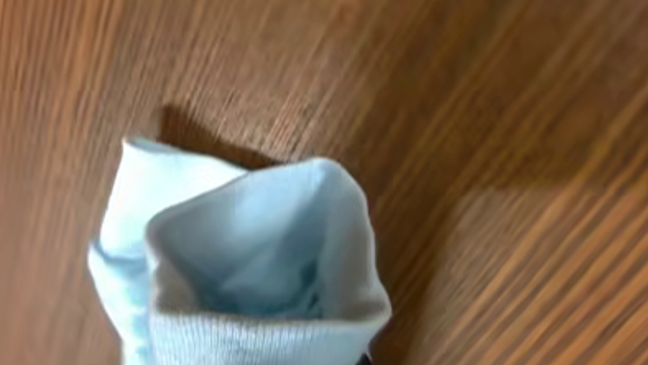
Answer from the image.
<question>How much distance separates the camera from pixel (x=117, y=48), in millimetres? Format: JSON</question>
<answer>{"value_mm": 144}</answer>
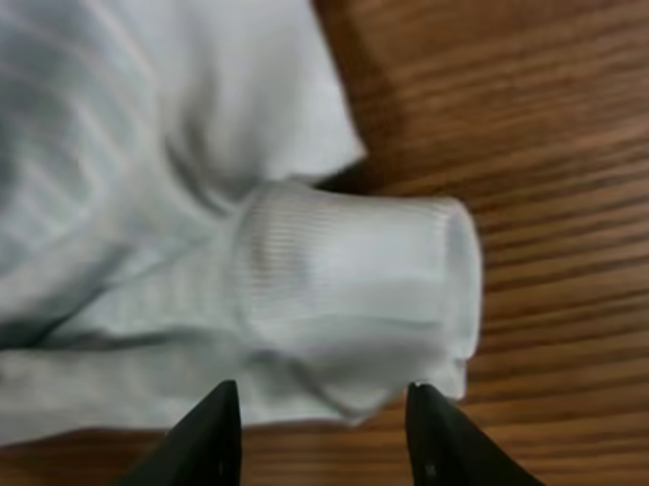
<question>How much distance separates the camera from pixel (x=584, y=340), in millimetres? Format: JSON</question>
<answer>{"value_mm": 100}</answer>
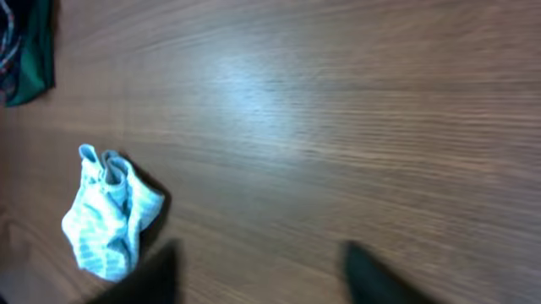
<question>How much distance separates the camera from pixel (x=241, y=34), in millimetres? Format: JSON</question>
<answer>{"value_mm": 239}</answer>
